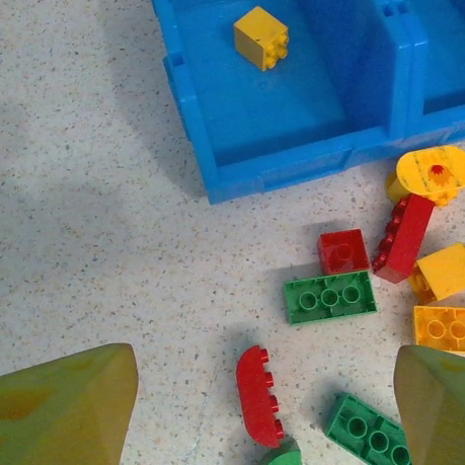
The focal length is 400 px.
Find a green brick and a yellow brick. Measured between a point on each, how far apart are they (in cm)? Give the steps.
Green brick: at (340, 295), depth ≈ 29.1 cm
Yellow brick: at (261, 39), depth ≈ 35.0 cm
Gap across the image ≈ 22.4 cm
Depth gap = 35.0 − 29.1 = 5.9 cm
Total distance = √(gap across the image² + depth gap²) = √(22.4² + 5.9²) = 23.2 cm
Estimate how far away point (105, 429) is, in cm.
7.7
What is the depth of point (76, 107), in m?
0.365
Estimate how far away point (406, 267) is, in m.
0.285
